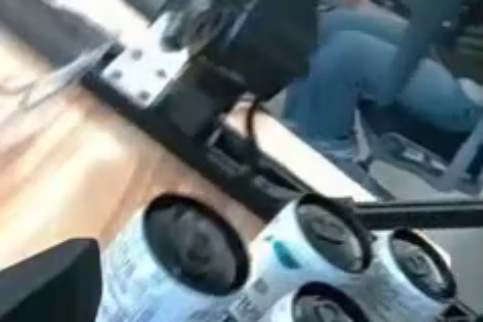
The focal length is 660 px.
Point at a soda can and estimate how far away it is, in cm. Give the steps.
Location: (408, 292)
Edge pixels: (375, 243), (427, 321)
Span in pixels = sqrt((427 - 375)^2 + (321 - 243)^2) = 94 px
Actual span: about 5.4 cm
Distance from the camera = focal length * actual span / span in pixels = 660 * 5.4 / 94 = 37.9 cm
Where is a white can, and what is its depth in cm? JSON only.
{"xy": [178, 253], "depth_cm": 27.2}
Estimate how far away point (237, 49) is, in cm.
54.2
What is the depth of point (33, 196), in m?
0.455
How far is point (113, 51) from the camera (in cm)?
61.3
